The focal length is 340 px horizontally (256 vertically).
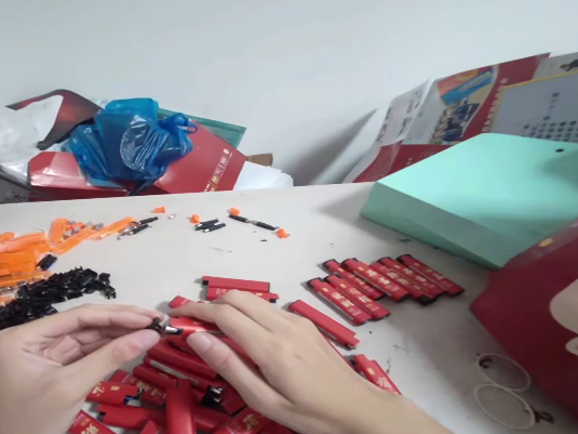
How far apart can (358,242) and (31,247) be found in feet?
1.419

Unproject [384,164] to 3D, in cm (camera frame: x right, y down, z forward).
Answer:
(24.1, -18.3, 105.5)

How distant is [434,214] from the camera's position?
472 millimetres

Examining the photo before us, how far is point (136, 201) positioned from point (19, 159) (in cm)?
36.5

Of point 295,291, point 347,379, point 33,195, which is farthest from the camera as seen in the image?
point 33,195

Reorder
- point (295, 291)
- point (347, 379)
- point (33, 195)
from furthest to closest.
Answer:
point (33, 195) > point (295, 291) > point (347, 379)

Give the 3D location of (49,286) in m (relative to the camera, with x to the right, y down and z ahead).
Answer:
(-0.265, 0.101, 0.323)

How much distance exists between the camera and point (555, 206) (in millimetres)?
486

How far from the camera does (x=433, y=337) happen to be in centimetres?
36.9

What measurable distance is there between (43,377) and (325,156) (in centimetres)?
129.7

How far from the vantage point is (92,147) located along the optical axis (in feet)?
2.230

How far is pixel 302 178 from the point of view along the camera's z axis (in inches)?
55.88

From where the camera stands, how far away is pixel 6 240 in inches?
14.47

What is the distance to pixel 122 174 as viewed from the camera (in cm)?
69.1

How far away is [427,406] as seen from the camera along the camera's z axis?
0.988ft

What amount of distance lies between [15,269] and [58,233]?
0.303ft

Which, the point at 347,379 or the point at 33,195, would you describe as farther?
the point at 33,195

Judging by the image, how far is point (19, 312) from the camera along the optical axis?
11.05 inches

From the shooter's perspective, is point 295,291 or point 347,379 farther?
point 295,291

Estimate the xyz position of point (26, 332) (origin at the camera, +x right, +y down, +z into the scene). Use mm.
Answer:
(-150, 88, 160)

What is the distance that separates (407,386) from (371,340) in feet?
0.180

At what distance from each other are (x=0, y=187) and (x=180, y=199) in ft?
1.611

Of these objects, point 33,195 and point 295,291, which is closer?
point 295,291
